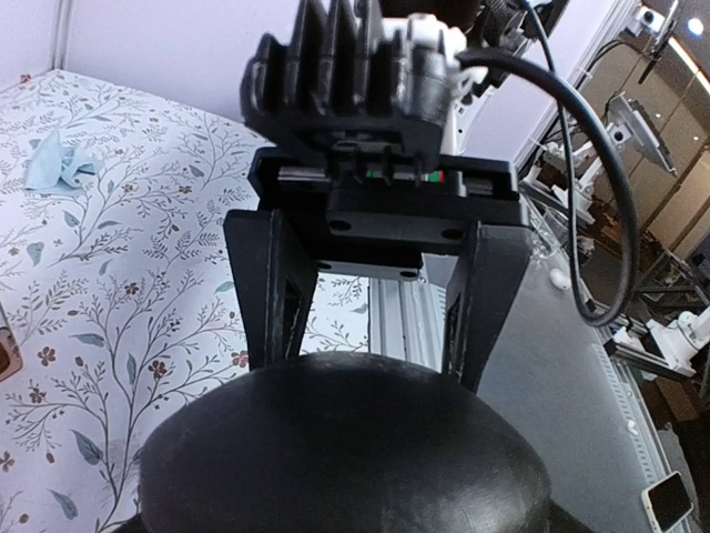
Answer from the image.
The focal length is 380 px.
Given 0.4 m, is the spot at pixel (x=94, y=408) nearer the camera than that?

yep

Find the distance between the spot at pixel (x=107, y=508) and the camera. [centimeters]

17.5 cm

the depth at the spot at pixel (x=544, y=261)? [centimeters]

76.3 cm

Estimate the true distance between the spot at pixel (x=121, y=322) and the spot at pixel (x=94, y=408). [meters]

0.083 m

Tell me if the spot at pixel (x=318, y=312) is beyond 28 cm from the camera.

yep

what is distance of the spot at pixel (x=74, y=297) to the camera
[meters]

0.274 m

